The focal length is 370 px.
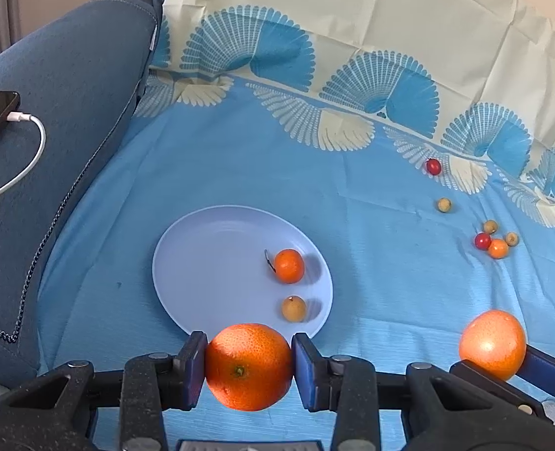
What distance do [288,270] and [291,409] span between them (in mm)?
147

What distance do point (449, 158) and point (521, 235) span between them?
0.735ft

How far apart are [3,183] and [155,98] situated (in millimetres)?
407

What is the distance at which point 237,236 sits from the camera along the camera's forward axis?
0.431 meters

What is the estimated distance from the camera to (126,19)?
0.519 m

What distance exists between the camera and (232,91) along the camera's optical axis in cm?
63.6

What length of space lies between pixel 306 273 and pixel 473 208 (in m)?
0.422

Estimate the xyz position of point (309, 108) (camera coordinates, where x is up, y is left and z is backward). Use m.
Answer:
(0.216, -0.060, -0.650)

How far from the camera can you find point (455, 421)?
6.3cm

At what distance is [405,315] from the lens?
1.405 feet

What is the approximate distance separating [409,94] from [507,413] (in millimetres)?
756

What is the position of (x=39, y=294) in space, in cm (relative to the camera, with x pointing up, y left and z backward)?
(-6.7, 24.4, -31.3)

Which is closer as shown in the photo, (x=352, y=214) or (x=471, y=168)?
(x=352, y=214)

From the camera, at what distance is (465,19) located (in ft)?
1.989

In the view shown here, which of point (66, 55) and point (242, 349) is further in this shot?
point (66, 55)

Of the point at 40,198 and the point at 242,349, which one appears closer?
the point at 242,349

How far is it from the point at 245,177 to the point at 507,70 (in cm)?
65.8

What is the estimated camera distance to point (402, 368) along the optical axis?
0.374 m

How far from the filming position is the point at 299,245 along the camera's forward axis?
439 mm

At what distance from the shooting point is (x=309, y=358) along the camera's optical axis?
0.363 ft

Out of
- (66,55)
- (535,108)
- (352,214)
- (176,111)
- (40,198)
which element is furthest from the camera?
(535,108)

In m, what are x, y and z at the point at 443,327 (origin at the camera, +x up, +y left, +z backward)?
(-0.128, -0.218, -0.429)

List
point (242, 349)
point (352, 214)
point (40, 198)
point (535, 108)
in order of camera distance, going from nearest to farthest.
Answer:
1. point (242, 349)
2. point (40, 198)
3. point (352, 214)
4. point (535, 108)
